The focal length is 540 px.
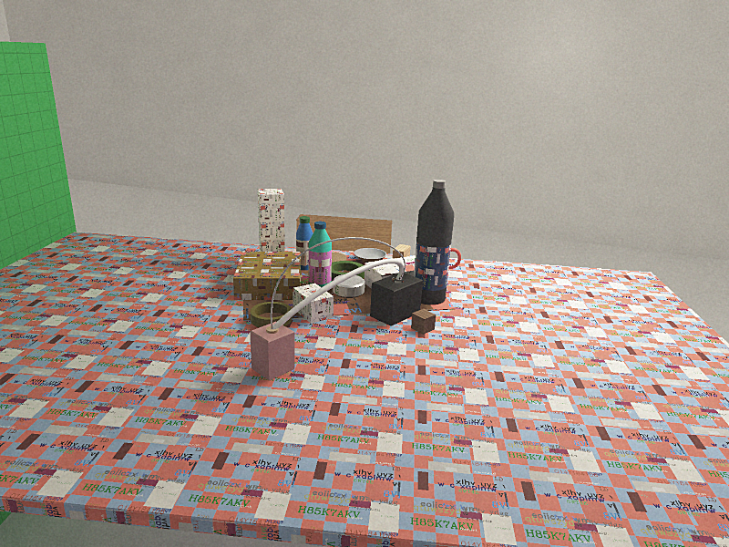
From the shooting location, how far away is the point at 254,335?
1.032 meters

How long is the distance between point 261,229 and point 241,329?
379mm

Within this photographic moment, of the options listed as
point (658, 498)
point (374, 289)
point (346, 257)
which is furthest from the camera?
point (346, 257)

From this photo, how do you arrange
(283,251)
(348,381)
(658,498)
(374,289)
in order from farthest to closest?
(283,251), (374,289), (348,381), (658,498)

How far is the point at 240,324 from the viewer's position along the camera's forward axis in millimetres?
1252

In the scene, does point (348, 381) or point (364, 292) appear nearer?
point (348, 381)

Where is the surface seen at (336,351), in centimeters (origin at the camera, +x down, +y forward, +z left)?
(16.6, 115.5, 5.9)

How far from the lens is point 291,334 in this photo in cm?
104.1

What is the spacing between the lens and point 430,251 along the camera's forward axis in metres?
1.334

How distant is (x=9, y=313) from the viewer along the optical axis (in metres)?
1.256

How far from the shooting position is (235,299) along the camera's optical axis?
4.479 ft

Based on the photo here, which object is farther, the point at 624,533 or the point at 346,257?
the point at 346,257

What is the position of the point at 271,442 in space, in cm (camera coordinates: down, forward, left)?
(27.4, 87.7, 15.1)

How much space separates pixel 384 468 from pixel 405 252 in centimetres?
87.9

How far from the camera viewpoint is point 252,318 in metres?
1.241

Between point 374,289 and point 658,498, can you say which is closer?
point 658,498

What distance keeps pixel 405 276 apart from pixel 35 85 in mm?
1221

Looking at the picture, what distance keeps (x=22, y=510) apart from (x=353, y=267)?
0.993 meters

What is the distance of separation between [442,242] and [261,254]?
51.0cm

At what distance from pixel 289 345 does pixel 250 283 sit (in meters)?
0.355

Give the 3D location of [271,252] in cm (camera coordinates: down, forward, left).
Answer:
(-5.7, 152.1, 26.2)

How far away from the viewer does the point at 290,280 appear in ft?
4.461

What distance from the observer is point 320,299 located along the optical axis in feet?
4.121
